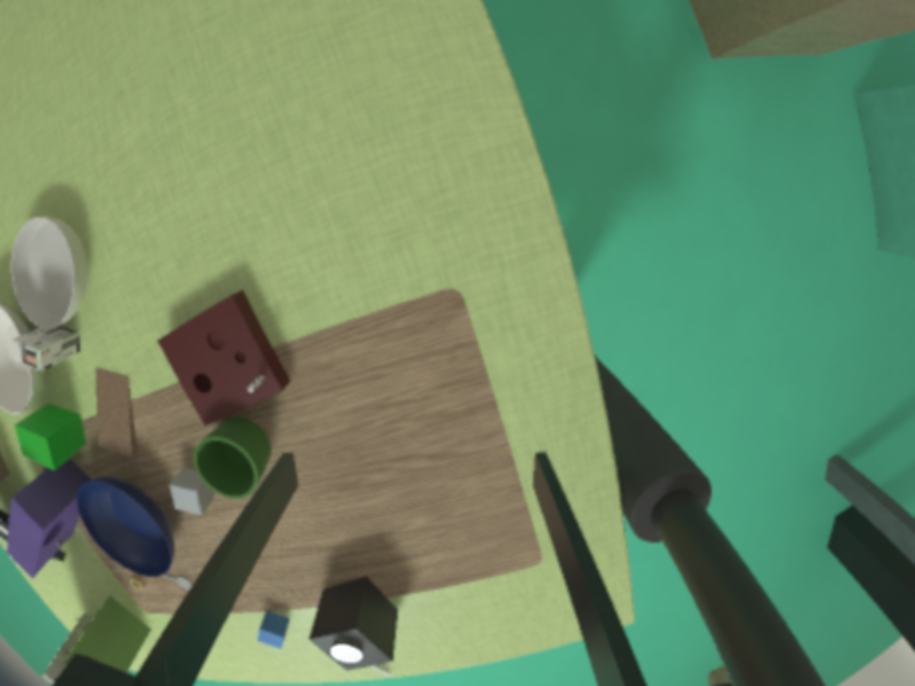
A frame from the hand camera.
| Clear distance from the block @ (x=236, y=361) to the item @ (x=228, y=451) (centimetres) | 0.5 |
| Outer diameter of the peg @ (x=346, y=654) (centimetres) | 2.9 |
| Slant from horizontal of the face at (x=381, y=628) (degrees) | 90 |
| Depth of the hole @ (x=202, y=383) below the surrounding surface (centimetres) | 1.3 |
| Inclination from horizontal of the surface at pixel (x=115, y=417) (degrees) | 8 |
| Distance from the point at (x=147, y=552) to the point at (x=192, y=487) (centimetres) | 16.7 |
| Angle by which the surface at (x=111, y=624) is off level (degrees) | 90 |
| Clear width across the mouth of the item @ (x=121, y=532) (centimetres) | 13.0 |
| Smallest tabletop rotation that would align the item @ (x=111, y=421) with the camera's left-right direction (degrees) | 79 |
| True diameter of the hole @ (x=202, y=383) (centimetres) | 1.8 |
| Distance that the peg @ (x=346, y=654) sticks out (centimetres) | 1.0 |
